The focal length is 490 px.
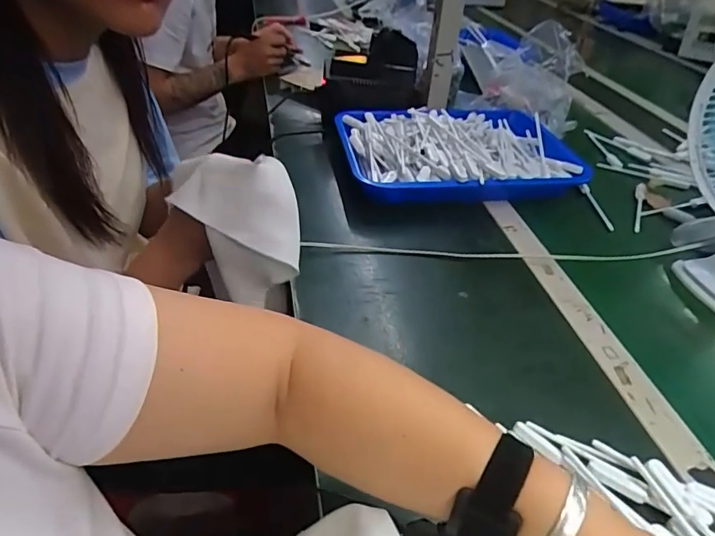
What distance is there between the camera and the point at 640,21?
1669 mm

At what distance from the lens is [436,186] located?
0.682 metres

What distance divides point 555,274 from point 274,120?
24.29 inches

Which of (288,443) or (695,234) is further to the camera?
(695,234)

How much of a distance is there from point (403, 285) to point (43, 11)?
43.2cm

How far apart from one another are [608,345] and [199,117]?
1.079 meters

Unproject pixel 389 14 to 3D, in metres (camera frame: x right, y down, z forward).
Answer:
(0.121, -0.950, 1.839)

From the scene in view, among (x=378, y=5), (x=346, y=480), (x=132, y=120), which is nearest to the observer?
(x=346, y=480)

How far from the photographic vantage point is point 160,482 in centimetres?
66.1

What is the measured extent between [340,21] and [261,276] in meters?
1.426

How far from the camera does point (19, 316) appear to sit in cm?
20.4

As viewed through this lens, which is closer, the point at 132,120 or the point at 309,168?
the point at 132,120

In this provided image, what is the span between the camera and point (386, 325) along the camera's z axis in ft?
1.754

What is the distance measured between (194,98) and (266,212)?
0.738m

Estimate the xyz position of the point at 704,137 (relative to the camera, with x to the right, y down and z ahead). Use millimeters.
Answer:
(389, -146, 550)

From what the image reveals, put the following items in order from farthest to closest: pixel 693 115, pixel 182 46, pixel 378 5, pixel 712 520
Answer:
pixel 378 5, pixel 182 46, pixel 693 115, pixel 712 520

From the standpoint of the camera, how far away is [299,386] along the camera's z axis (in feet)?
0.971

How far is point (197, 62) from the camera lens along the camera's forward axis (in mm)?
1173

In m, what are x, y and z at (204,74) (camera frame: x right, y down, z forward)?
(-0.345, -0.436, 1.105)

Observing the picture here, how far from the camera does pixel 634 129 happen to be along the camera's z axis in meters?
1.033

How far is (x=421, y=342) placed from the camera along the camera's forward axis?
519 millimetres

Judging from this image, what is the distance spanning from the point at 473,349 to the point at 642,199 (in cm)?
46.1
